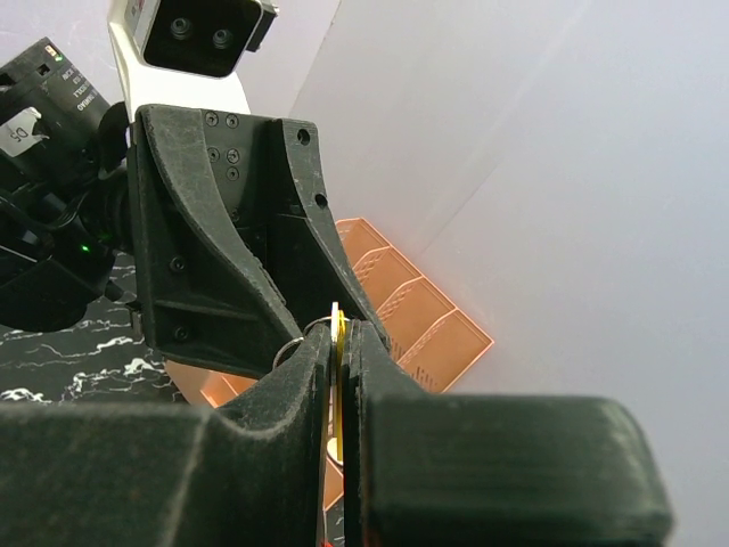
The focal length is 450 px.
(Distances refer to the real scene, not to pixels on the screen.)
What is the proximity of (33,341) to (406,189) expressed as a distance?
62.2cm

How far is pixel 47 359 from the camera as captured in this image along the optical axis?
2.007ft

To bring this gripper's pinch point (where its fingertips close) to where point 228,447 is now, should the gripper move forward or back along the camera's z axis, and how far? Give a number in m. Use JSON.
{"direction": "back", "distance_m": 0.108}

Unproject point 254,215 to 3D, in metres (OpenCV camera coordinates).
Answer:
(-0.052, -0.029, 0.210)

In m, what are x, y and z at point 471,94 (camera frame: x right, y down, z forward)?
(0.170, -0.296, 0.719)

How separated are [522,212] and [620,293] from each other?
183 mm

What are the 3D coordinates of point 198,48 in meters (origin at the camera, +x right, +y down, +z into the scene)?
(-0.069, -0.096, 0.185)

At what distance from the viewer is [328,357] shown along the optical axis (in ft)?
0.397

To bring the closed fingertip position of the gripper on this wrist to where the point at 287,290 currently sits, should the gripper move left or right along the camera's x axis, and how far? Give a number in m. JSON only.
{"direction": "left", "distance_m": 0.028}

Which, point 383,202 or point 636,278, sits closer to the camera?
point 636,278

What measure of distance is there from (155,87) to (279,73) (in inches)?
28.83

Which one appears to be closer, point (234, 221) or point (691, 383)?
point (234, 221)

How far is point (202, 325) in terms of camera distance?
18.7 cm

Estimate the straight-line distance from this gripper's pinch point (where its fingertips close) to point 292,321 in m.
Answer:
0.023

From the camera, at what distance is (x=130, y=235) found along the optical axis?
0.749ft

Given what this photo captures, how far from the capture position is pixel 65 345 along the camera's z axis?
0.640 m

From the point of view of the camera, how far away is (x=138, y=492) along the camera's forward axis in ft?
0.099

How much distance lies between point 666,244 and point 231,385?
2.121ft

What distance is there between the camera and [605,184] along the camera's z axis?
62.9 centimetres

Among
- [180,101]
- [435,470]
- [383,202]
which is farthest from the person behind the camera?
[383,202]

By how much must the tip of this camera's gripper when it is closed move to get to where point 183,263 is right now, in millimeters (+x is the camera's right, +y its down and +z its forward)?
(-65, -22, 31)

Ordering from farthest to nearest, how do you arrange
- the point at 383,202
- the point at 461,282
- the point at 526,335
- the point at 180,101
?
the point at 383,202 → the point at 461,282 → the point at 526,335 → the point at 180,101

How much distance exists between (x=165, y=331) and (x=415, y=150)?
67.5cm

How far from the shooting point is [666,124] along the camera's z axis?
580 millimetres

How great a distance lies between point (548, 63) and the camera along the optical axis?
648 mm

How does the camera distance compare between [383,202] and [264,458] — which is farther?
[383,202]

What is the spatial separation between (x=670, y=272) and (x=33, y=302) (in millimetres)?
692
